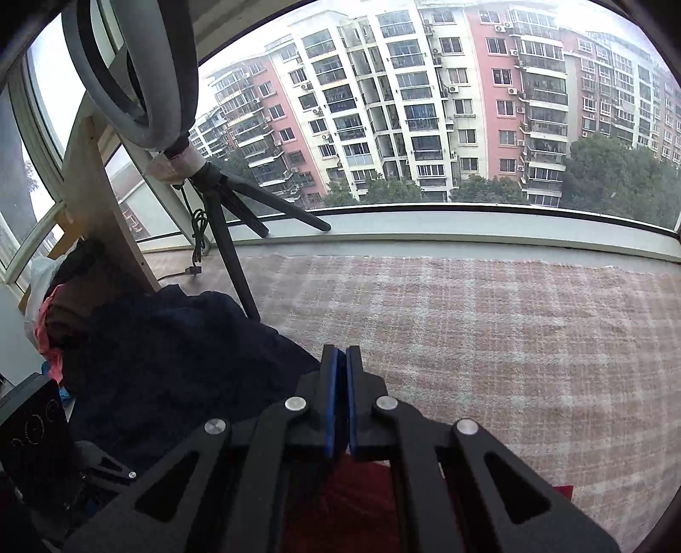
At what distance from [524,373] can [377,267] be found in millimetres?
199

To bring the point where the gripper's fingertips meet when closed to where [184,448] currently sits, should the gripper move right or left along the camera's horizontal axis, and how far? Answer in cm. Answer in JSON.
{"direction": "left", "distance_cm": 4.1}

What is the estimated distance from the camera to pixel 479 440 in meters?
0.05

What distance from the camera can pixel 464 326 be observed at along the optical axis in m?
0.22

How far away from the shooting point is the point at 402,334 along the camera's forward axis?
24.1 cm

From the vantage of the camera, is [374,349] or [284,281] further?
[284,281]

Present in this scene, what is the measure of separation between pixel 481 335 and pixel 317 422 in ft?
0.64

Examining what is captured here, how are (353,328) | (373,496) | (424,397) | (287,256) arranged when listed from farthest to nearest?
(287,256), (353,328), (424,397), (373,496)

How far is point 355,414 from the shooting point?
7.2cm

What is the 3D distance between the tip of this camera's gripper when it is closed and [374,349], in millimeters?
119

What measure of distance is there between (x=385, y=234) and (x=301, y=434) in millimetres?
286

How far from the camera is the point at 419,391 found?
20.0 centimetres

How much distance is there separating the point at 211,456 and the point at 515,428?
0.21m

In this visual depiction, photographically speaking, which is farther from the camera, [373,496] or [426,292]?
[426,292]

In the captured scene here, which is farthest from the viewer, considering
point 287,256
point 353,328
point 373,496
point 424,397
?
point 287,256

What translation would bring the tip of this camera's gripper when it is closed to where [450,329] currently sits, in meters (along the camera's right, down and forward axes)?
(0.100, 0.007, 0.098)

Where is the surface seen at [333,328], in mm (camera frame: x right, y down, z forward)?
(-9, 48, 270)

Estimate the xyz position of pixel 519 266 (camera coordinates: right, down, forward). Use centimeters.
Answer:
(19.6, -1.8, 24.0)

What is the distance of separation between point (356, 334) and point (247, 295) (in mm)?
131

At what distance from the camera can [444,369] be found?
0.20 m

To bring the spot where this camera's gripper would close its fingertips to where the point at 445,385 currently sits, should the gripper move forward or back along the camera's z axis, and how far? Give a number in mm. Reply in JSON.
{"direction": "forward", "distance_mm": 66}

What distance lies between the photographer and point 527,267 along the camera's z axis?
0.23m

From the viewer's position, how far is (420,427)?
0.06m

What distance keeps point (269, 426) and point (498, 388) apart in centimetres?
19.5

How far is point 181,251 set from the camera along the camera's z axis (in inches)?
20.70

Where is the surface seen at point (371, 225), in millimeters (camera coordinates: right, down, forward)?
(40, -76, 338)
